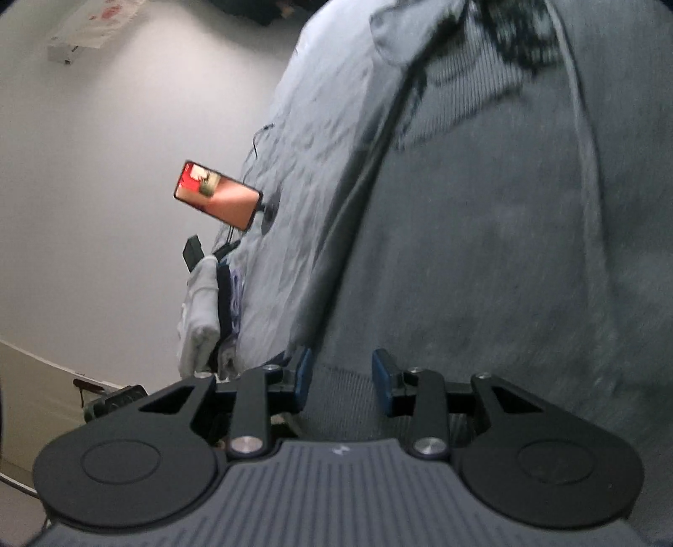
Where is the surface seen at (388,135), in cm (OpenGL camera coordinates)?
(4.0, 12.2, -24.2)

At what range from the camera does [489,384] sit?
0.08 meters

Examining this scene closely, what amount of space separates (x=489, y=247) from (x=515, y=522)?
12.7 centimetres

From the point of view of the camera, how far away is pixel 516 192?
0.433ft

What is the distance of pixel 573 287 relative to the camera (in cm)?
9.8

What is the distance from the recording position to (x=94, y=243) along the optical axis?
3.853 feet

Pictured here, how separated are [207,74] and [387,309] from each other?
6.498 ft

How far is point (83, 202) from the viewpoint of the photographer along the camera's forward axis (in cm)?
114.2

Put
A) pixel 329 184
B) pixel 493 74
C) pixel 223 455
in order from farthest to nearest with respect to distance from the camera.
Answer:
pixel 329 184 > pixel 493 74 > pixel 223 455

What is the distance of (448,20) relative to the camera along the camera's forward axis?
19.7 centimetres

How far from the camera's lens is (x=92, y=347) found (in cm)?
114.2

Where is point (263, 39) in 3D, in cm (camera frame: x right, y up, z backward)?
(-54.0, 166.4, -164.5)

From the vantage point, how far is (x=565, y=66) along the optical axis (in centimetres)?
10.7

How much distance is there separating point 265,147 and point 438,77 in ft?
2.31

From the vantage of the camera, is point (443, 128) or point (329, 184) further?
point (329, 184)

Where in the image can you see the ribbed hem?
(345, 396)

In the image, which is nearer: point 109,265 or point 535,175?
point 535,175

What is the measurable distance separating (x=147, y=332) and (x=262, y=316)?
1.24 meters
